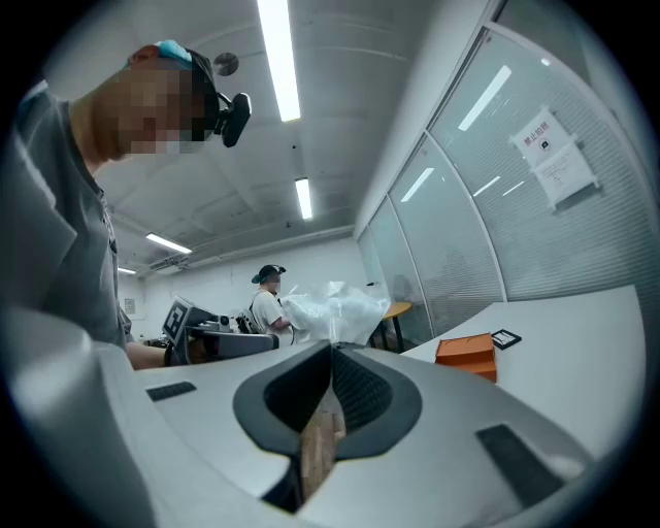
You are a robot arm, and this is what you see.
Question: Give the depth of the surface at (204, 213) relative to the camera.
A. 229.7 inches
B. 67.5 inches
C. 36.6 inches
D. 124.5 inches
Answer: D

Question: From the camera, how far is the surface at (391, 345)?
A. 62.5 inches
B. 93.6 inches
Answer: B

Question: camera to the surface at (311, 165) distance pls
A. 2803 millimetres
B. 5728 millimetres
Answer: A

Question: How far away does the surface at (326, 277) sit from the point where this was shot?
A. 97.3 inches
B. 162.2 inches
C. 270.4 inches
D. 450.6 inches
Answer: B

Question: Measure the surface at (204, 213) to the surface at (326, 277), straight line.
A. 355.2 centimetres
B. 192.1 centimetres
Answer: A

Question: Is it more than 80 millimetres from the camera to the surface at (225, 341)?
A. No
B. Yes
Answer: B

